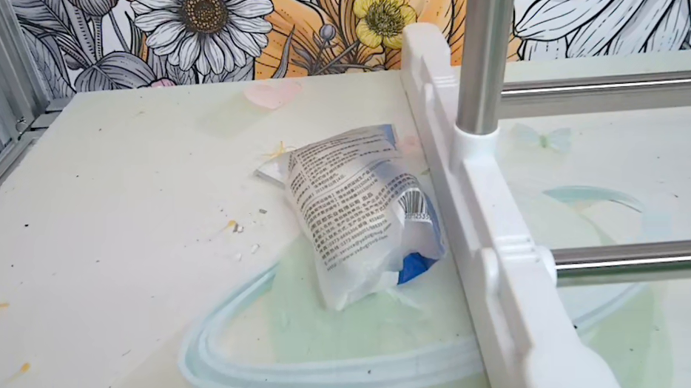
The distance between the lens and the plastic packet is twenty-seven centimetres.
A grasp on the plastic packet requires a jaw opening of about seven centimetres.
